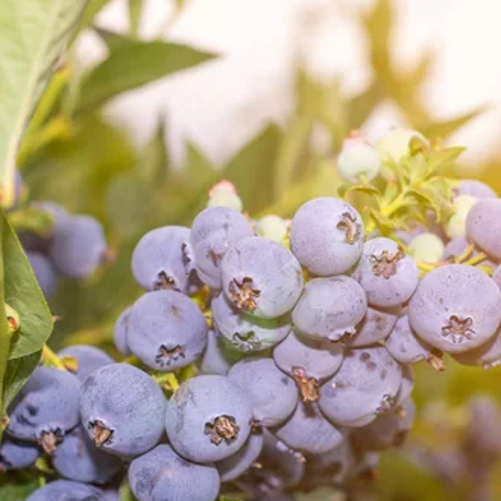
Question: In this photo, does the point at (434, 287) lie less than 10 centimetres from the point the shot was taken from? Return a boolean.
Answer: false

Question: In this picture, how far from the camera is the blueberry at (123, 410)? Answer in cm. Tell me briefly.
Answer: 21 centimetres, roughly.

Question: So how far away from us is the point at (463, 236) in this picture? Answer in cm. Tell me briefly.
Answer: 24 centimetres, roughly.

